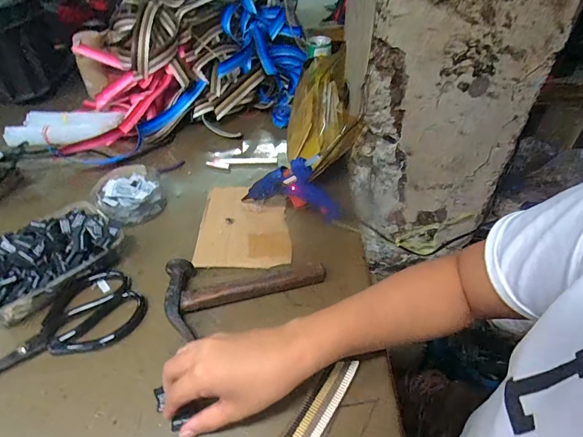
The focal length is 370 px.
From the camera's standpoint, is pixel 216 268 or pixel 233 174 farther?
pixel 233 174

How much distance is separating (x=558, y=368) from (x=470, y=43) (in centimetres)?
34.4

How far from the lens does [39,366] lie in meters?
0.37

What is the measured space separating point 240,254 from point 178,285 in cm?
9.1

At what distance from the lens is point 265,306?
0.43 metres

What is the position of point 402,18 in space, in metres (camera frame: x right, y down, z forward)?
(0.118, -0.212, 0.388)

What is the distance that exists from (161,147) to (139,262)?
0.31m

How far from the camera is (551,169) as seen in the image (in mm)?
713

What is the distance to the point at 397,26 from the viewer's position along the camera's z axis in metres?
0.39

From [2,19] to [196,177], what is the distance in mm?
598

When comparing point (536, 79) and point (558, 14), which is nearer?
point (558, 14)

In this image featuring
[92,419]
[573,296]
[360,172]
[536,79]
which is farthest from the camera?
[360,172]

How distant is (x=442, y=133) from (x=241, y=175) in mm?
320

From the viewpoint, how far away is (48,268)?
41.9 centimetres

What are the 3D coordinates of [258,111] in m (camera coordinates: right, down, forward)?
(-0.070, -0.229, 0.781)

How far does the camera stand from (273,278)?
0.43m

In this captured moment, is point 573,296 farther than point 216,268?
No

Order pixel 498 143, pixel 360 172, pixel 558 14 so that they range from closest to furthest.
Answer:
pixel 558 14 → pixel 498 143 → pixel 360 172

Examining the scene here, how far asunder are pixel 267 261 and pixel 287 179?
0.369 ft

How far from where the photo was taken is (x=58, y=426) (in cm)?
32.8

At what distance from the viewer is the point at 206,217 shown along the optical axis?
521 millimetres

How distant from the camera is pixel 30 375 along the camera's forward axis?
0.36 m

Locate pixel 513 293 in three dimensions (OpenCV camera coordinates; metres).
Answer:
(0.176, 0.060, 0.290)
